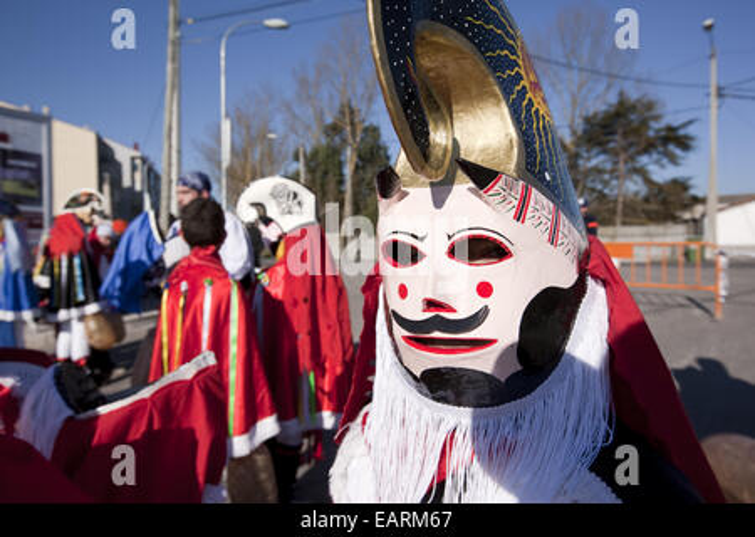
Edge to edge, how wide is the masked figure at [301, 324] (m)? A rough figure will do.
Somewhere near 0.5 meters.

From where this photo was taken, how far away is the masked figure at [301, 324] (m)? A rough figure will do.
Somewhere near 3.1 meters.

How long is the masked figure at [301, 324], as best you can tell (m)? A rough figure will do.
1.7 meters or so.

